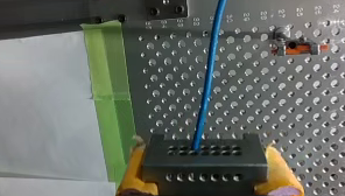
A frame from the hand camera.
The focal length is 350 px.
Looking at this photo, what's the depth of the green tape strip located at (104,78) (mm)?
I'd say 465mm.

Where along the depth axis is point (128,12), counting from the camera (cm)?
It's about 43.8cm away.

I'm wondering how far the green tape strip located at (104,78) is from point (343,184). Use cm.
Roughly 33.8cm.

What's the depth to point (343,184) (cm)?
It's about 43.6cm away.

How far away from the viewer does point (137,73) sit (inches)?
Its depth is about 17.9in.

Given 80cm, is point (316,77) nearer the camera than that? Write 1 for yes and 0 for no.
1

